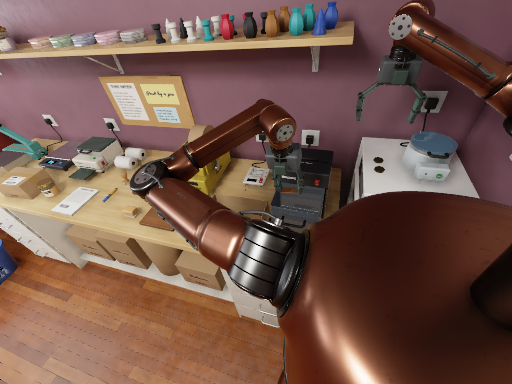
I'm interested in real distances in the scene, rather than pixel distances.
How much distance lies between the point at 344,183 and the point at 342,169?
3.80 inches

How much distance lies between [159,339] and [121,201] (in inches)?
35.31

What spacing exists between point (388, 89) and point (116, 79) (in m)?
1.315

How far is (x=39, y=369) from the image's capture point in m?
1.371

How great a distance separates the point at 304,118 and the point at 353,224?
881 mm

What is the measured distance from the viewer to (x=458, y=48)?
0.476 m

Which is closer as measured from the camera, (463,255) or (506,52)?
(463,255)

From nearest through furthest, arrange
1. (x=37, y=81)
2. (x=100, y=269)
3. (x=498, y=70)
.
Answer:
1. (x=498, y=70)
2. (x=37, y=81)
3. (x=100, y=269)

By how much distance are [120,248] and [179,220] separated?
4.447 ft

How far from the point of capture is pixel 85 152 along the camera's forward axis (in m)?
1.329

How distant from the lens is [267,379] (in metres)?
1.233

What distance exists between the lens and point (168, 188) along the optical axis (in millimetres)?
520

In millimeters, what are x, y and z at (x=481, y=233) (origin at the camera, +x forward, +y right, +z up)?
(271, 263, -48)

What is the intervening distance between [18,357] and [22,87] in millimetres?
1699

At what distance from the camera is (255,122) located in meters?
0.605

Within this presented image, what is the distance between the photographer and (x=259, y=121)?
0.593m

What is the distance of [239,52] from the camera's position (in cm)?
97.4

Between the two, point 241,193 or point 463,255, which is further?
point 241,193

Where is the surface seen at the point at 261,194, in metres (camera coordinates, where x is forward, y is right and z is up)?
(1.113, 0.026, -0.012)

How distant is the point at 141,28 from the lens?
3.052 ft

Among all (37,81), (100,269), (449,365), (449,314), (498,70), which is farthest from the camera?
(100,269)

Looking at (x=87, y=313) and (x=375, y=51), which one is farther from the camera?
(x=87, y=313)

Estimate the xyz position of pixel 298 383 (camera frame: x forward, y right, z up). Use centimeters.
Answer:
(27.7, 5.1, -22.9)
